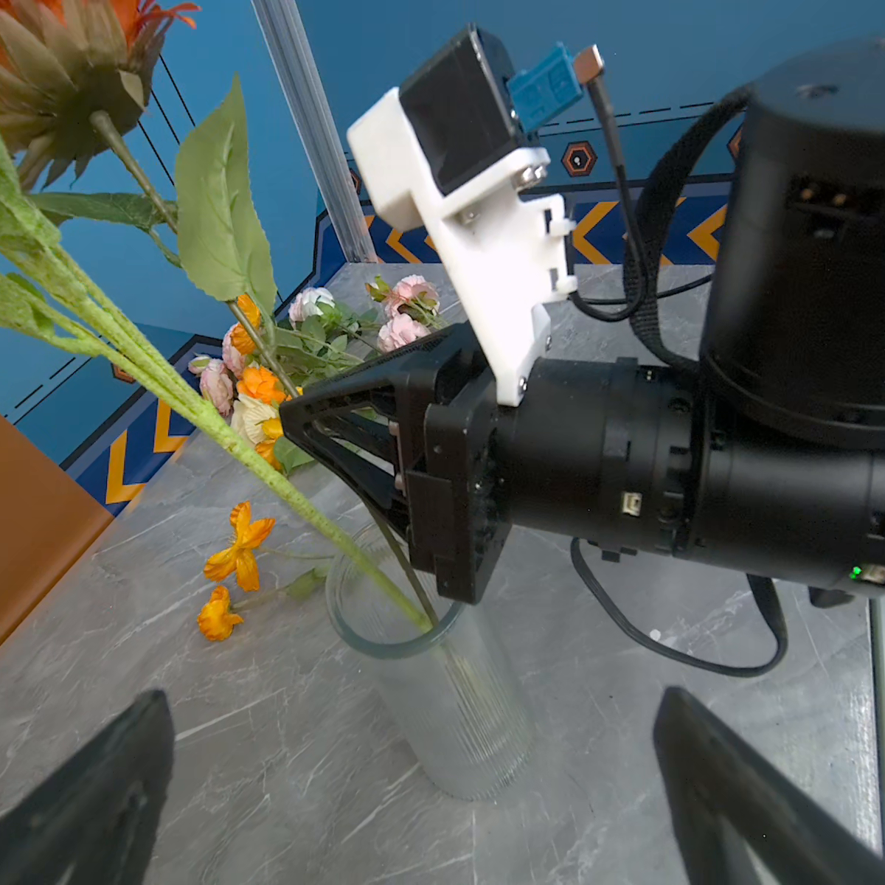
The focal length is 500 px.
Current distance from fingertips to the orange flower @ column 234, row 560? Roughly 39 centimeters.
